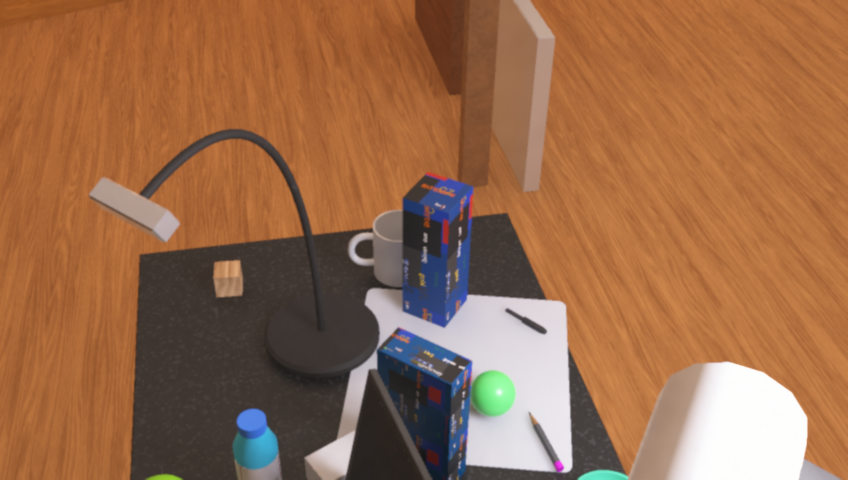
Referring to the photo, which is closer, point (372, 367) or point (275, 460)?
point (275, 460)

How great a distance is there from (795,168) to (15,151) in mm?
2577

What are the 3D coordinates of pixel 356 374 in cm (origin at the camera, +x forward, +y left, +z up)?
(123.4, 8.7, -17.3)

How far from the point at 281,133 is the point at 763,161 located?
1624 mm

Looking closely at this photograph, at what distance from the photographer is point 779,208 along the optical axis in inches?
117.35

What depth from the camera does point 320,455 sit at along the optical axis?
108.4 cm

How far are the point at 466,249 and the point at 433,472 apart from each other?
1.064 ft

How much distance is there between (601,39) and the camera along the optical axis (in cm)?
387.2

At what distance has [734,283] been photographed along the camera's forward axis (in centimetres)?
269.7

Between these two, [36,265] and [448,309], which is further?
[36,265]

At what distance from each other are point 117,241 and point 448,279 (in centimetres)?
180.9

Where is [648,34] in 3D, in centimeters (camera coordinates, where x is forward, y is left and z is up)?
(391.3, -91.7, 83.9)

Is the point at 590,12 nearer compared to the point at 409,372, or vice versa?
the point at 409,372

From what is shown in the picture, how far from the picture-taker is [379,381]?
953mm

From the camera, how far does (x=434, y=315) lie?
1.299 metres

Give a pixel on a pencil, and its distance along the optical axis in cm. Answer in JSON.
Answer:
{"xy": [546, 444], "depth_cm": 113.6}

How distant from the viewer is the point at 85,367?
2.408 meters

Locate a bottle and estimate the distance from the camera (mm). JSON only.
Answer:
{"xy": [256, 448], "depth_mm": 1009}

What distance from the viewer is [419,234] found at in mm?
1228
